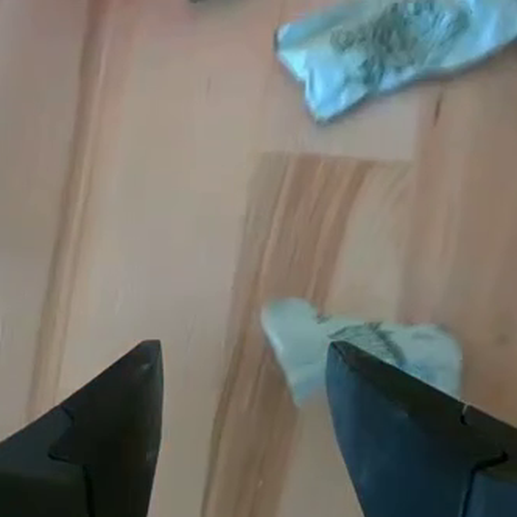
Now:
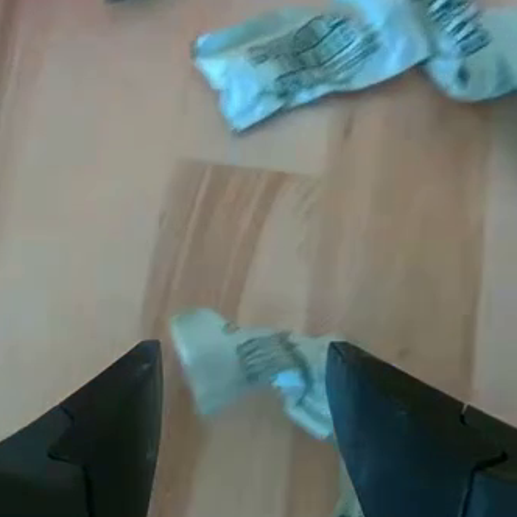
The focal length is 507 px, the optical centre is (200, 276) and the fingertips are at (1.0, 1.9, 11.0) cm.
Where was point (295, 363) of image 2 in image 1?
[389, 353]
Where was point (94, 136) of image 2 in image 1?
[178, 133]
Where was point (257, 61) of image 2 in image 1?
[342, 47]
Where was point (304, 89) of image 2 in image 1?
[390, 74]
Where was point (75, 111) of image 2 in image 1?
[160, 110]
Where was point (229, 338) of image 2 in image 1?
[319, 328]
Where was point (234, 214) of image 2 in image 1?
[320, 204]
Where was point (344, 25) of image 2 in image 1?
[432, 5]
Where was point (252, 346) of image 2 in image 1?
[344, 335]
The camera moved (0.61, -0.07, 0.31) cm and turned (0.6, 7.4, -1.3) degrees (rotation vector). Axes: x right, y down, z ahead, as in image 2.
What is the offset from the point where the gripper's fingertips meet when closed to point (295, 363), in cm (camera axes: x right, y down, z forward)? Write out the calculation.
Same point in image 1: (389, 353)
Lens distortion: small, but the point shifts too little to triangulate reliably
Depth ~ 12.6 cm
Right of the camera = (x - centre x) * depth / focal length = (295 - 200) * 12.6 / 507 = 2.4 cm
Down from the camera = (y - centre y) * depth / focal length = (363 - 276) * 12.6 / 507 = 2.2 cm
From the fingertips = (right, down, depth) - fingertips = (2.4, 2.2, 12.6) - (1.0, 1.9, 11.0) = (1.4, 0.3, 1.6) cm
Between the fingers? maybe
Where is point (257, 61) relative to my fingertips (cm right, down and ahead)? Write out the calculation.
Same point in image 1: (342, 47)
Lens distortion: small
Without the rotation = (342, 47) rotated by (-0.6, -7.4, 1.3) degrees = (278, 62)
Parallax in x = 278 - 257 = 21 px
Pixels from centre = 278 - 200 = 78 px
Depth = (focal length * move right - pixels from centre * move ahead) / parallax = (507 * 0.61 - 78 * 0.31) / 21 = (309.27 - 24.18) / 21 = 285.09 / 21 = 13.6 cm
Right of the camera = (x - centre x) * depth / focal length = (257 - 200) * 13.6 / 507 = 1.5 cm
Down from the camera = (y - centre y) * depth / focal length = (61 - 276) * 13.6 / 507 = -5.8 cm
From the fingertips = (right, down, depth) - fingertips = (1.5, -5.8, 13.6) - (1.0, 1.9, 11.0) = (0.5, -7.7, 2.6) cm
Between the fingers? no
